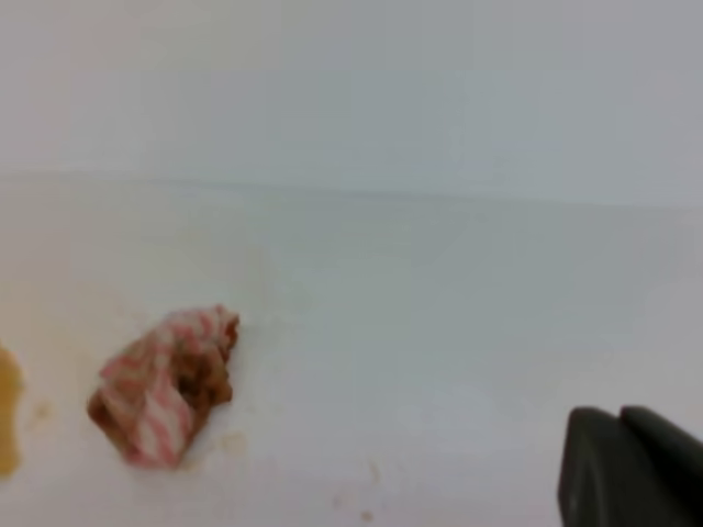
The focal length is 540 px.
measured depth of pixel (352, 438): 29.7 cm
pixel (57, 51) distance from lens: 52.6 cm
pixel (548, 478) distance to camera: 29.2 cm
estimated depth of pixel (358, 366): 34.3 cm
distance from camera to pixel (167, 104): 53.4 cm
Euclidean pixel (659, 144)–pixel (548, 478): 41.2 cm
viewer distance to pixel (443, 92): 53.8 cm
